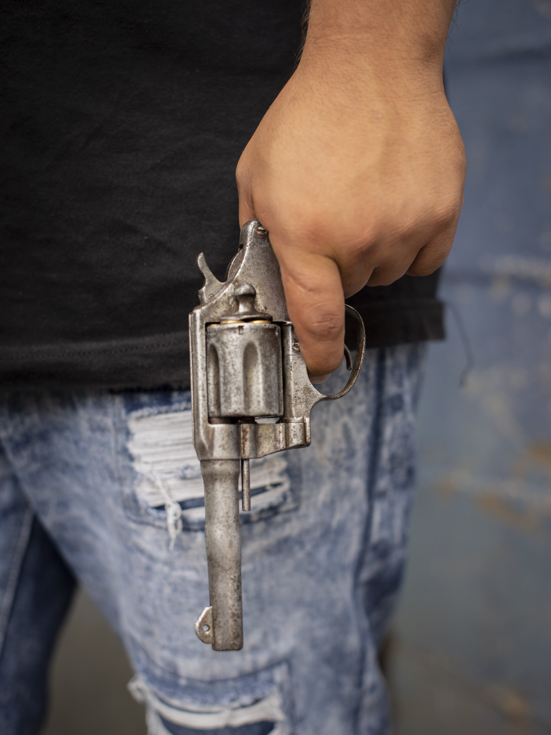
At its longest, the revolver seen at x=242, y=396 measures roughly 21.5 cm.
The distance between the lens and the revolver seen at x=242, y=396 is 33.9 cm.
